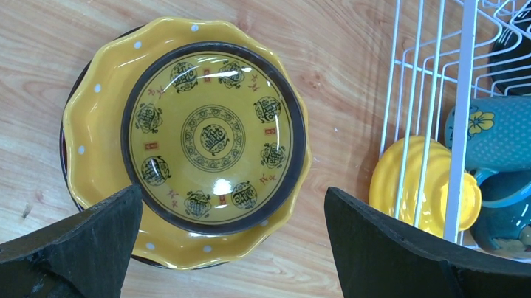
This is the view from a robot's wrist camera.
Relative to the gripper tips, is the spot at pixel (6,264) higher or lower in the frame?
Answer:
lower
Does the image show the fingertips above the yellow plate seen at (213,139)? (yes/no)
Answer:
no
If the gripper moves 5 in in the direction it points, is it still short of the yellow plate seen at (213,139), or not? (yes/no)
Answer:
no
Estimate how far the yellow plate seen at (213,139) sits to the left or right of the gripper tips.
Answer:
1.8 cm left
